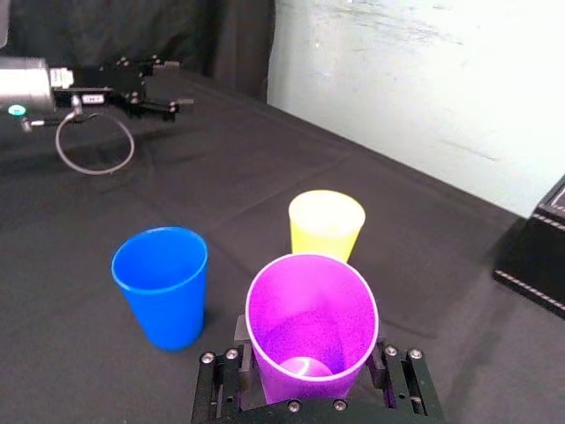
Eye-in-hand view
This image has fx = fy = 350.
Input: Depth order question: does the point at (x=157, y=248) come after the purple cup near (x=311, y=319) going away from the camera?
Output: Yes.
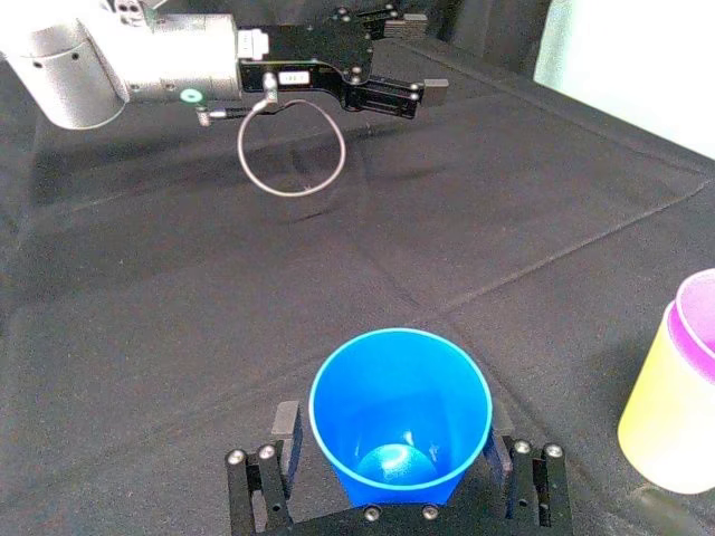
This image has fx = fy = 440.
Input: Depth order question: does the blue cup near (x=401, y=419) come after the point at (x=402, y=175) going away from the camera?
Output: No.
